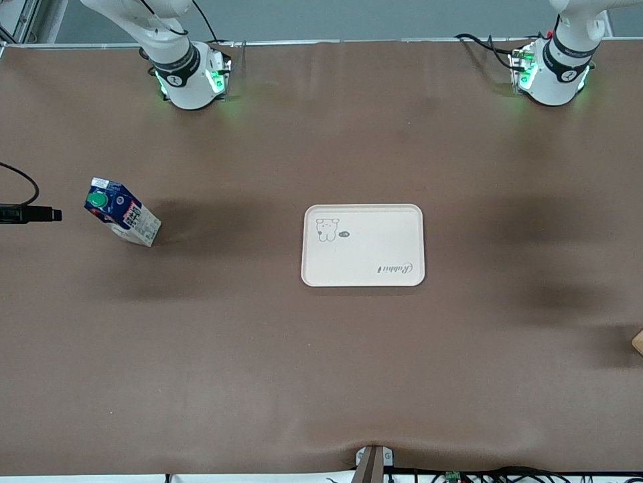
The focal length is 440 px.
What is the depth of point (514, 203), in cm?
115.9
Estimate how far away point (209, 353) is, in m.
1.044
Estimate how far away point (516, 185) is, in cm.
117.6
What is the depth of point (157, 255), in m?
1.130
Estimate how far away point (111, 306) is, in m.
1.087
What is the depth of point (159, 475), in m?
0.946
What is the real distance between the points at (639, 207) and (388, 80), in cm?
76.9
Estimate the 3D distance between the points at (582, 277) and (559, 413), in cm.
32.9
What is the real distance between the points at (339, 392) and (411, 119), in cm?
75.2
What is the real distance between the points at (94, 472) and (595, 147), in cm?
145.7
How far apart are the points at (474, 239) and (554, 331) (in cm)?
28.9
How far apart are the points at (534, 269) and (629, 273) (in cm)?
23.3
